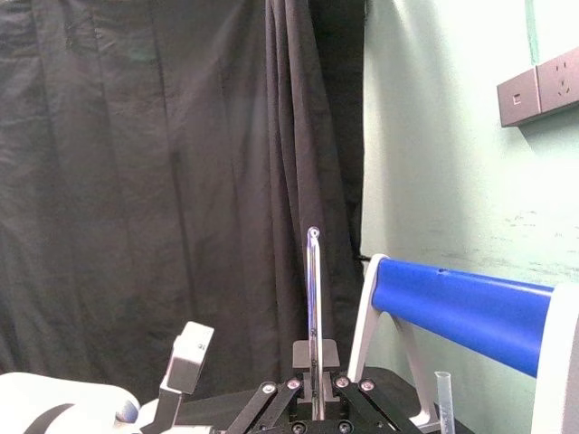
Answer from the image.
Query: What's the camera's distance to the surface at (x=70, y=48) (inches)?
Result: 45.7 inches
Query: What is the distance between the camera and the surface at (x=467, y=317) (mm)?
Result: 341 millimetres
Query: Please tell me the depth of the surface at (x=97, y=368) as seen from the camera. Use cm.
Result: 116.3 centimetres
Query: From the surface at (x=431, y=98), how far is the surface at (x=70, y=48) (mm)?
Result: 1151 millimetres
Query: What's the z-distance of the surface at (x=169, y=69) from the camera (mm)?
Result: 1173 millimetres
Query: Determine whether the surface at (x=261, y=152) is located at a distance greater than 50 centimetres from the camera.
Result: Yes
